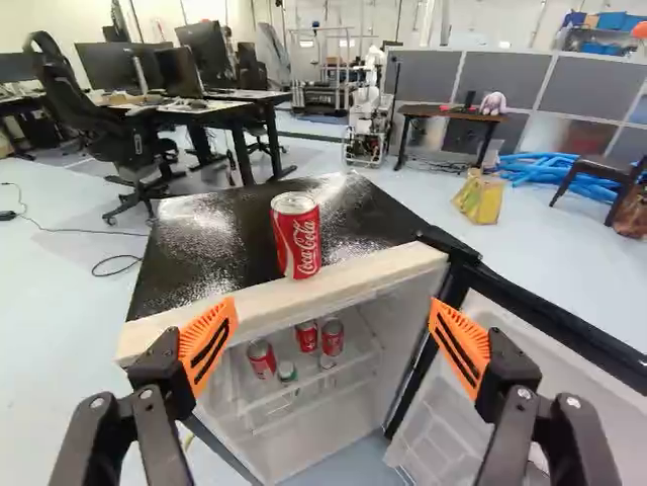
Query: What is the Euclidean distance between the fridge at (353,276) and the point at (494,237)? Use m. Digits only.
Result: 1.94
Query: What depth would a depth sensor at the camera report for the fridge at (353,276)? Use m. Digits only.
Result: 0.33
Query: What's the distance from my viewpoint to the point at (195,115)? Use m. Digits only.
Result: 1.41
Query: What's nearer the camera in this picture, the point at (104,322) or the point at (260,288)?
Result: point at (260,288)
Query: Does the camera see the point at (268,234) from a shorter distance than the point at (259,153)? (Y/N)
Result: Y
